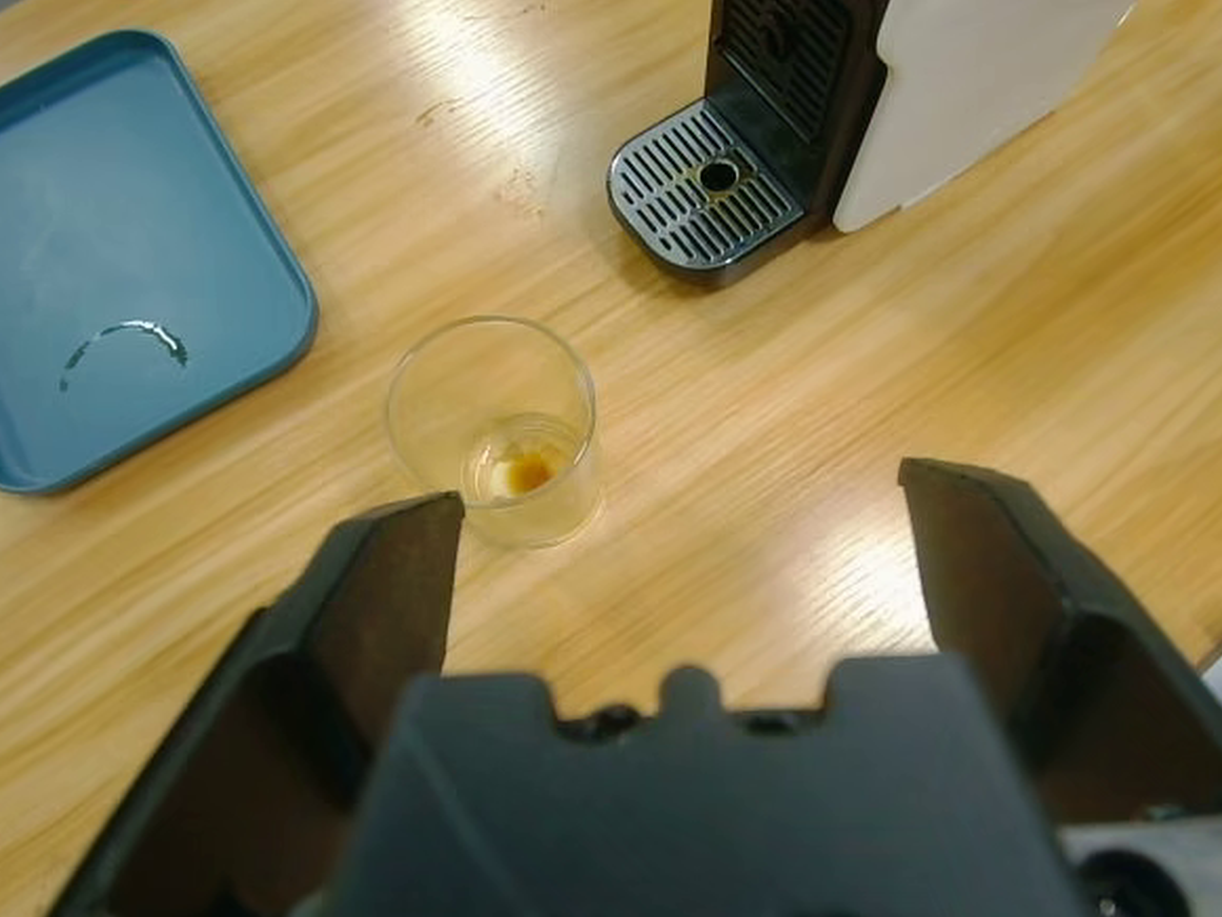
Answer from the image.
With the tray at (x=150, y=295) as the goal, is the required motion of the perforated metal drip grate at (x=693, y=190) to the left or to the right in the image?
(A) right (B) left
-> B
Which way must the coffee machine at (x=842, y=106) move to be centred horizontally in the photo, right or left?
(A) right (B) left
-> B
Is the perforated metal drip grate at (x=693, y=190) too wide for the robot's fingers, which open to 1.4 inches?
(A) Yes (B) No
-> A
